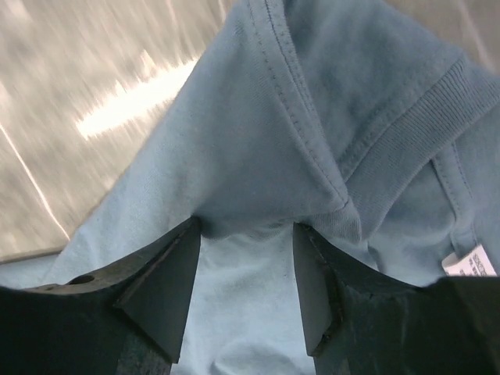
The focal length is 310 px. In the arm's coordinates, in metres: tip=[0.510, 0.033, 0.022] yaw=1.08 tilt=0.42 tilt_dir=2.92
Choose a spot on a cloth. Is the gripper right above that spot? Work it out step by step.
Cloth: pixel (326, 115)
Spot straight below the gripper: (245, 224)
Offset right in the image ≈ 0.033 m
Offset up in the image ≈ 0.053 m
Image right, in the arm's axes = (cos(yaw), sin(yaw)) = (cos(1.08), sin(1.08)) = (0.471, 0.882)
Image up, in the arm's axes = (-sin(yaw), cos(yaw)) = (-0.882, 0.471)
Move = offset right * image right + offset up * image up = 0.033 * (0.471, 0.882) + 0.053 * (-0.882, 0.471) = (-0.031, 0.054) m
Goal = tip + move = (0.510, 0.033) + (-0.031, 0.054) = (0.479, 0.087) m
Distance to move = sqrt((-0.031)^2 + 0.054^2) = 0.062 m
Lined up (within 0.02 m)? 0.062 >= 0.02, so no
